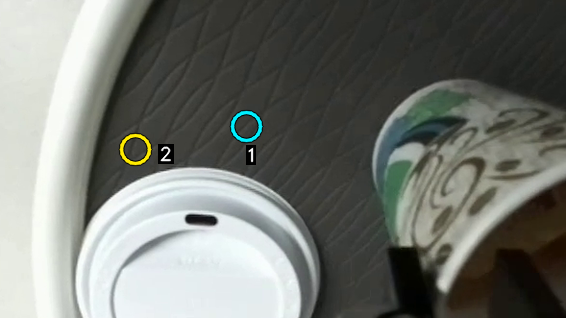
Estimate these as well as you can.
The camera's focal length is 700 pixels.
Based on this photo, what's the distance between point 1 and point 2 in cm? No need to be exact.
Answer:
4 centimetres.
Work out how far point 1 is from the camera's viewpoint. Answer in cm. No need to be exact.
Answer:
26 centimetres.
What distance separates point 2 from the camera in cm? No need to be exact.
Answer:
26 centimetres.
